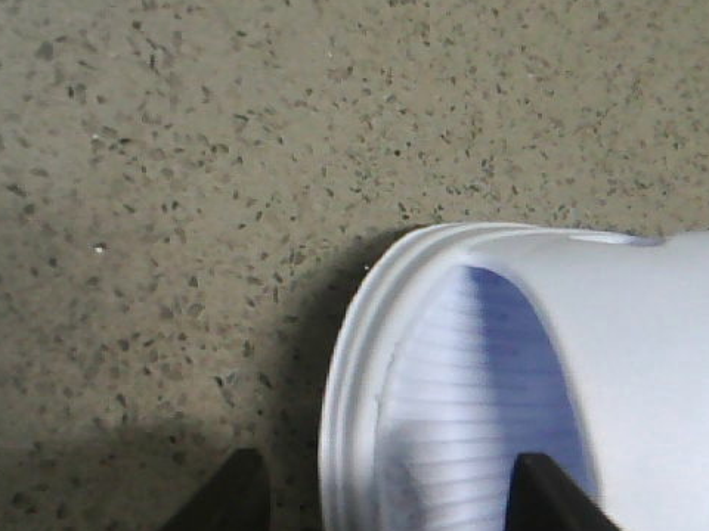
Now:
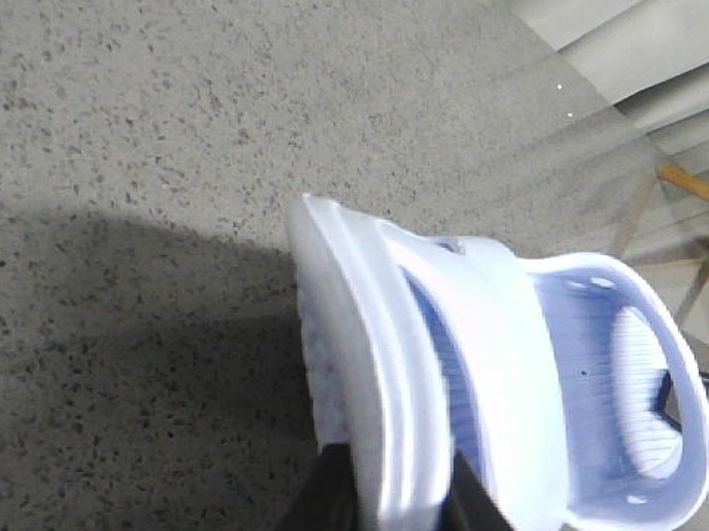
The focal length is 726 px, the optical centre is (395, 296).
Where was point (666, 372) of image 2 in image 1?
out of view
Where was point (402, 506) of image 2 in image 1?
moved
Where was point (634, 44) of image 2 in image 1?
out of view
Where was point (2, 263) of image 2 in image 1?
[398, 151]
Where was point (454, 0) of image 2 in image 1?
out of view
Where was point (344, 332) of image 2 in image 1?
moved
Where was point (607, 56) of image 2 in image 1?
out of view
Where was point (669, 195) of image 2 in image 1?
out of view
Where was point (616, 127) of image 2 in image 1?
out of view
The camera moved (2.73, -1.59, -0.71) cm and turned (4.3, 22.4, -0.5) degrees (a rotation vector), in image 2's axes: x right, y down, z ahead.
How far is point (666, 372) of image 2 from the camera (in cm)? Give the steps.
Same point in image 1: out of view, so can't triangulate
Estimated depth ≈ 31.9 cm
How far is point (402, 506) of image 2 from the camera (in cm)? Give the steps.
Same point in image 1: it moved, so can't triangulate
Estimated depth ≈ 9.4 cm
